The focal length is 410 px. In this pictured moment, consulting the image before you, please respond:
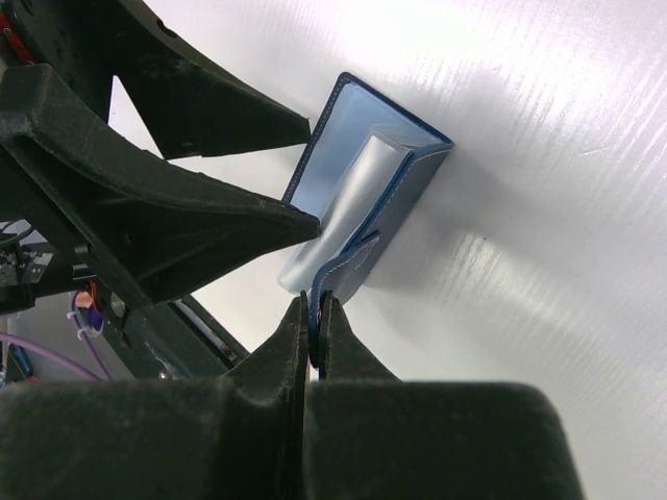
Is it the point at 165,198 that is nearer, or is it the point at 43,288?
the point at 165,198

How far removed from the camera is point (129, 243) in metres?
0.149

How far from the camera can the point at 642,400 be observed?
0.177 meters

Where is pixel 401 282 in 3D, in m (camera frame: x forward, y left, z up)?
(0.241, -0.038, -0.018)

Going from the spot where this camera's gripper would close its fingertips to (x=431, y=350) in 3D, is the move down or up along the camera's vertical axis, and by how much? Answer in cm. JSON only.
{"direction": "down", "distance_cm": 3.7}

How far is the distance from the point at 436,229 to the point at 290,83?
0.138m

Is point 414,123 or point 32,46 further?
point 414,123

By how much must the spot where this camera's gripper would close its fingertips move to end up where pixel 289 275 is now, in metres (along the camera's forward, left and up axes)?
(0.047, 0.016, 0.009)

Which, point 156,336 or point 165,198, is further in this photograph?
point 156,336

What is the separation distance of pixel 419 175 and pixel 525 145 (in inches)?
1.98

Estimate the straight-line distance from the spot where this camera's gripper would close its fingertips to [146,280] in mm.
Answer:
71

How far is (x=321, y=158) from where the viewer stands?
0.828ft

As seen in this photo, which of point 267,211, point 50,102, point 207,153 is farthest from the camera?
point 207,153

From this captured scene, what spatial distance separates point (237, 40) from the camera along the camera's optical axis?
0.956 feet

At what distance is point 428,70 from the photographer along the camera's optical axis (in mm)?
211

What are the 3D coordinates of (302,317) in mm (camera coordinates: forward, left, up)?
(120, 10, -19)

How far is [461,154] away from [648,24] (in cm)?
8.6

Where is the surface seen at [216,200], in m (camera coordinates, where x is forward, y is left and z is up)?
(0.146, 0.043, 0.018)

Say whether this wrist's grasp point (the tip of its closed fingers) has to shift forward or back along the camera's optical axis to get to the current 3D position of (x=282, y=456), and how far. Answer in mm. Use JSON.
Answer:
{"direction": "back", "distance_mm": 93}

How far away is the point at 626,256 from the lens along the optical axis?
17.2 centimetres

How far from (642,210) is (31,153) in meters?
0.211

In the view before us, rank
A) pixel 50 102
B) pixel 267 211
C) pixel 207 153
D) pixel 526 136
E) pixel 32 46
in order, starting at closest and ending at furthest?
pixel 50 102 → pixel 32 46 → pixel 267 211 → pixel 526 136 → pixel 207 153

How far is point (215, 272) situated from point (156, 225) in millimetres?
36

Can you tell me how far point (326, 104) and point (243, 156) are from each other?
0.087 metres

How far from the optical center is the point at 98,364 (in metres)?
0.520

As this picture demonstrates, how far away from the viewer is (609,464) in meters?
0.189

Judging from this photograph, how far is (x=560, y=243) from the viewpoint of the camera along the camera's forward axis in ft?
0.613
